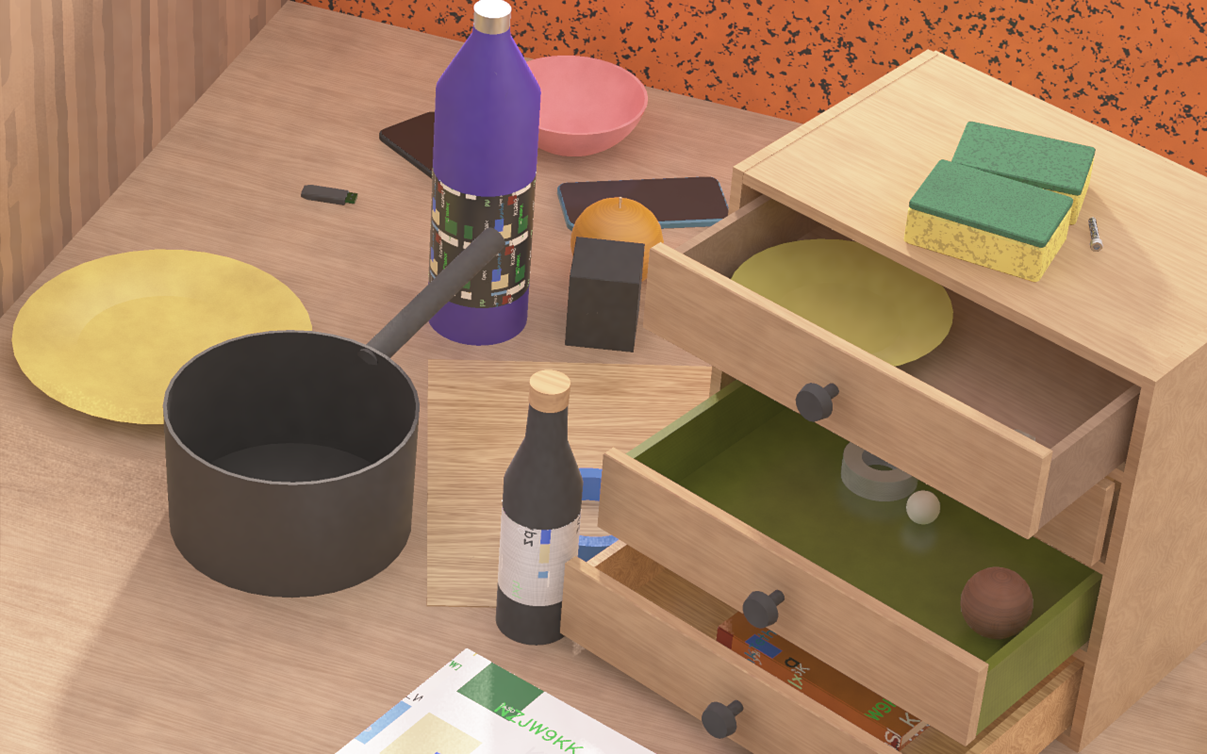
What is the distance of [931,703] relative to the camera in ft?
7.42

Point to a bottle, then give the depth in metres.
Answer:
(485, 178), 2.667 metres

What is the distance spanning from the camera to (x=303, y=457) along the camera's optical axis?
8.605 ft

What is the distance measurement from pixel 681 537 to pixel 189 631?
391 millimetres

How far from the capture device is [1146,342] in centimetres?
223.0

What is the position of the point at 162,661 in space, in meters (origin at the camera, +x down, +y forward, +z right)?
(0.215, 2.419, -0.334)

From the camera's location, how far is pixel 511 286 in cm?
274.5

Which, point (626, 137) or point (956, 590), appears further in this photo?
point (626, 137)

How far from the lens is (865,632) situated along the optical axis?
2276 mm

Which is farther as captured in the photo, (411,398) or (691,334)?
(411,398)

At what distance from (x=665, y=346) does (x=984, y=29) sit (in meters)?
0.46

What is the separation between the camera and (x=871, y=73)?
119.68 inches

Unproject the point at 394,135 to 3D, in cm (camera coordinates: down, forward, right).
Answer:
(-22.8, 301.8, -19.7)

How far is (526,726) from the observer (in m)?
2.35

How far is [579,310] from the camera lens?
2.75 meters

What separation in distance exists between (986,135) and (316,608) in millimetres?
631

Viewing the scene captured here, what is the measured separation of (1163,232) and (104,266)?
96.5 centimetres

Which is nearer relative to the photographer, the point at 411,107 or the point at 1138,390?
the point at 1138,390
